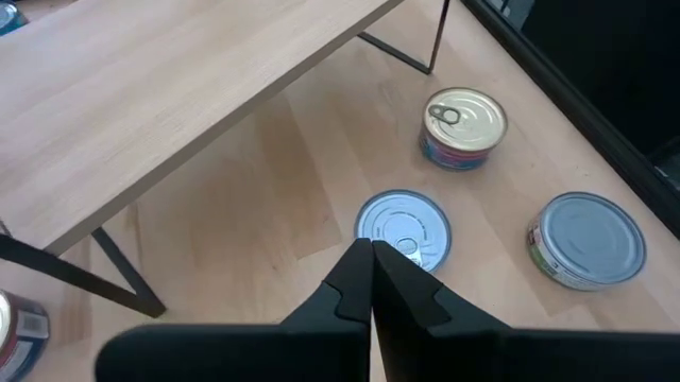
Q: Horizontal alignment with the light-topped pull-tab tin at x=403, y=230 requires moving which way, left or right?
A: Easy: right.
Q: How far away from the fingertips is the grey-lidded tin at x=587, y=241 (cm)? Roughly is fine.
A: Looks like 27 centimetres.
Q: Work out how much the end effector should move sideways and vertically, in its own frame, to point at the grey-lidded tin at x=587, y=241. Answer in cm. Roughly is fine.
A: Aligning the claw with the grey-lidded tin at x=587, y=241 in the end effector's frame takes 20 centimetres to the right and 8 centimetres down.
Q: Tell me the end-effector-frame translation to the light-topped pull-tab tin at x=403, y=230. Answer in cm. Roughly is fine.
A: The gripper should go 4 centimetres to the right, 8 centimetres down and 17 centimetres forward.
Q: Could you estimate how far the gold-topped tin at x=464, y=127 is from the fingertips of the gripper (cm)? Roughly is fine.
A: It's 27 centimetres.
